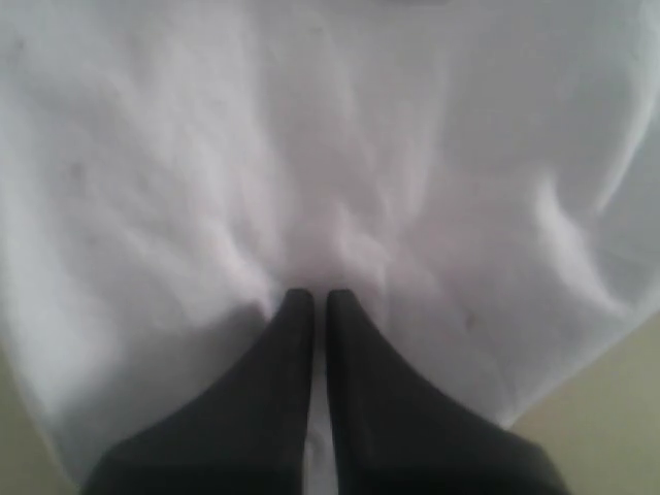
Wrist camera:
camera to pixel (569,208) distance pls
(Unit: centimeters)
Close to 15.7 cm.
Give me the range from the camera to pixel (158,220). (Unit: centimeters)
Looks like 12.1 cm.
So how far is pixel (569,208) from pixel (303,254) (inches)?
Looks like 3.3 in.
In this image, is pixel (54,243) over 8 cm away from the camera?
yes
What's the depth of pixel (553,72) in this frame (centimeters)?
That's 15.1 cm.
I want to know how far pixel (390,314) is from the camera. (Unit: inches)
5.7 in, roughly.
